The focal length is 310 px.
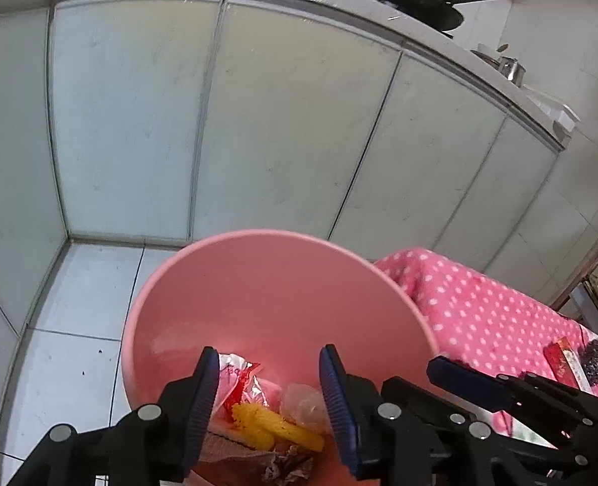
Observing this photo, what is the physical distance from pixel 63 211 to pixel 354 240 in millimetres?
862

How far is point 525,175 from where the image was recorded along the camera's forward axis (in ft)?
2.802

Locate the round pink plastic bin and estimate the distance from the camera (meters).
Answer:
(224, 287), 0.266 meters

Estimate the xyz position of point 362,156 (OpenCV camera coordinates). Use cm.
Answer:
(16.2, -21.9, 75.0)

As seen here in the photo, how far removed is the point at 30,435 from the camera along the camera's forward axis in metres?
0.347

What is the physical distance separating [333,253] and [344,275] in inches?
0.85

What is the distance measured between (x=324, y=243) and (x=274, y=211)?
0.559m

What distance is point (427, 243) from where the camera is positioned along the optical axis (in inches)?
39.24

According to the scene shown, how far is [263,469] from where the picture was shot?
0.252 metres

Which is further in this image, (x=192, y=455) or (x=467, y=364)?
(x=467, y=364)

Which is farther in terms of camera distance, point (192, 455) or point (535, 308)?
point (535, 308)

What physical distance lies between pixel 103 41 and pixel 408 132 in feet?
2.421

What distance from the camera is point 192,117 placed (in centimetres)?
61.2

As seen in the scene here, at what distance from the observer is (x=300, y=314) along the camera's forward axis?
0.301 meters

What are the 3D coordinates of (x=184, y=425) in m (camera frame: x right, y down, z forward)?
(-0.030, 0.049, 0.069)

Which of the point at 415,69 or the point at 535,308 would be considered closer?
the point at 535,308

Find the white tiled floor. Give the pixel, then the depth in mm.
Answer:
[73, 318], 587 mm

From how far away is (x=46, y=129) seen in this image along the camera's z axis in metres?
0.506

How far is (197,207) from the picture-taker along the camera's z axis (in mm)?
768
